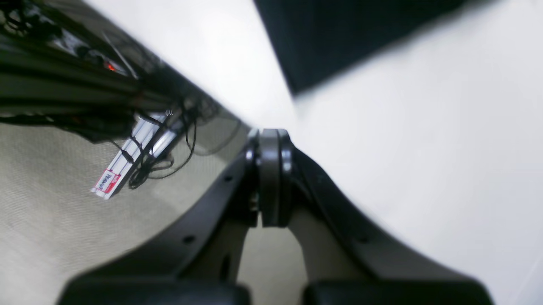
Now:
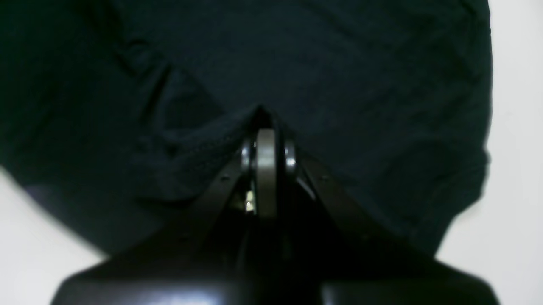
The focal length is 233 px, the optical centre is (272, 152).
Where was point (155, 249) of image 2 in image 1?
on the gripper
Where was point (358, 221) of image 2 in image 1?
on the gripper
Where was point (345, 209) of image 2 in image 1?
on the gripper
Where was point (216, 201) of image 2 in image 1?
on the gripper
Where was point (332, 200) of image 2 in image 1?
on the gripper
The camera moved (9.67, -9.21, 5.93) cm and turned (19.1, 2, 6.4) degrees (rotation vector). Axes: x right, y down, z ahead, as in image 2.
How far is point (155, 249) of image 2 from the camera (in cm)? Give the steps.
In image 1: it moves with the camera, so can't triangulate
Depth by eye ~ 5.2 cm
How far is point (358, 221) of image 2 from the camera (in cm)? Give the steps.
In image 1: it moves with the camera, so can't triangulate
Depth by eye ~ 6.3 cm
